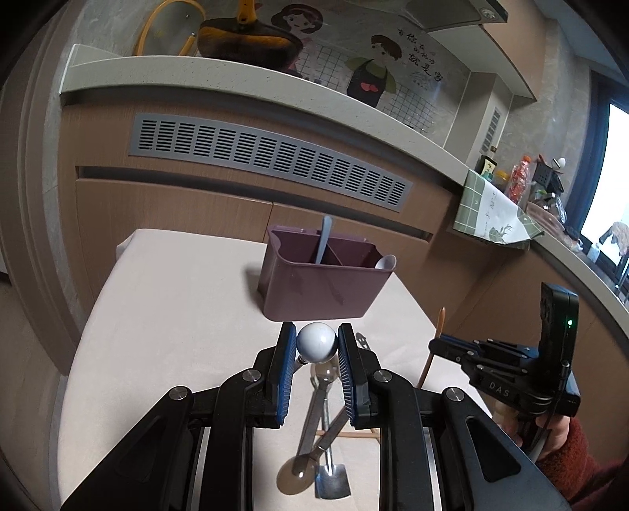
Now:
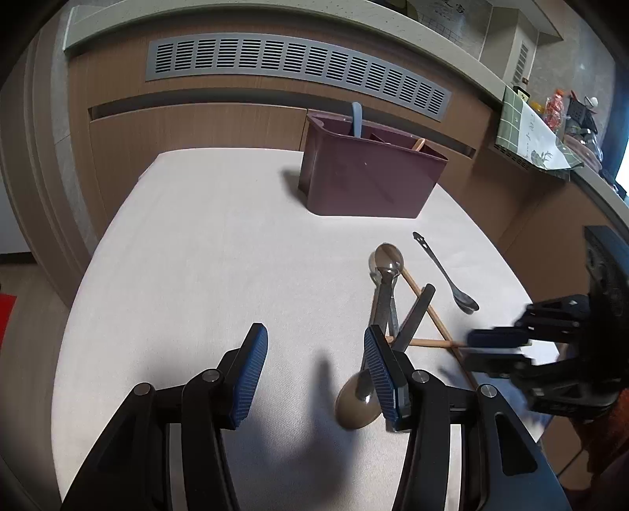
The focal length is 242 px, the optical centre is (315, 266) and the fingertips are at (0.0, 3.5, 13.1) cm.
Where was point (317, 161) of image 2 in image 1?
[275, 271]
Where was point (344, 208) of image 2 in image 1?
[296, 315]
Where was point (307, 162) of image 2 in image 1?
[267, 265]
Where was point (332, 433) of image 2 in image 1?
[276, 493]
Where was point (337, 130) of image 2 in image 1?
[293, 252]
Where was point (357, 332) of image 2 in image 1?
[295, 427]
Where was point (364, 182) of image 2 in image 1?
[317, 289]
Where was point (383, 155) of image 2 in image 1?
[331, 274]
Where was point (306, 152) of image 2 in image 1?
[267, 253]
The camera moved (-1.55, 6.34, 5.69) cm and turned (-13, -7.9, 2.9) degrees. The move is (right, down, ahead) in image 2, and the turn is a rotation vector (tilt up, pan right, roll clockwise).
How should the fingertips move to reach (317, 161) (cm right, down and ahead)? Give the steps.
In image 1: (275, 271)
Lens distortion: too large to triangulate
Depth ≈ 24.9 cm
Right of the camera ≈ 0.2 cm
Down from the camera ≈ -11.5 cm
Offset = (right, down, depth) - fingertips = (0.2, -11.5, 24.9) - (0.0, 3.5, 13.1) = (0.2, -15.0, 11.8) cm
Between the fingers? no
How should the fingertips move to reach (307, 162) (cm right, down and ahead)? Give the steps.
In image 1: (267, 265)
Lens distortion: too large to triangulate
Depth ≈ 28.5 cm
Right of the camera ≈ -1.0 cm
Down from the camera ≈ -13.0 cm
Offset = (right, down, depth) - fingertips = (-1.0, -13.0, 28.5) - (0.0, 3.5, 13.1) = (-1.0, -16.5, 15.4) cm
Between the fingers? no
